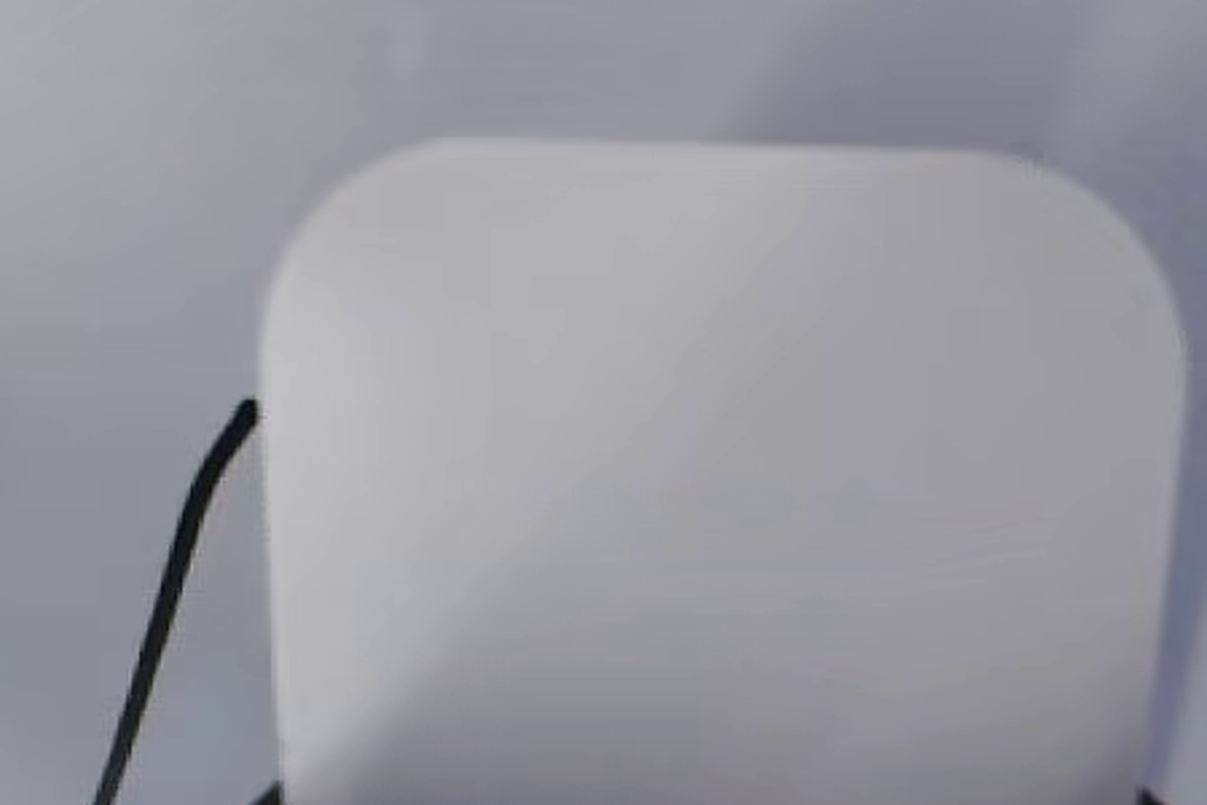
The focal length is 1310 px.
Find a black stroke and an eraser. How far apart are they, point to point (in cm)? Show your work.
Black stroke: at (140, 690), depth ~ 14.9 cm
Eraser: at (722, 637), depth ~ 8.8 cm
Gap across the image ~ 6.6 cm
Depth gap = 14.9 - 8.8 = 6.1 cm
Total distance = sqrt(gap across the image**2 + depth gap**2) = sqrt(6.6**2 + 6.1**2) = 9.0 cm
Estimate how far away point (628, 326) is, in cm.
8.3
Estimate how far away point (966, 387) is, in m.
0.084
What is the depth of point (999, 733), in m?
0.089
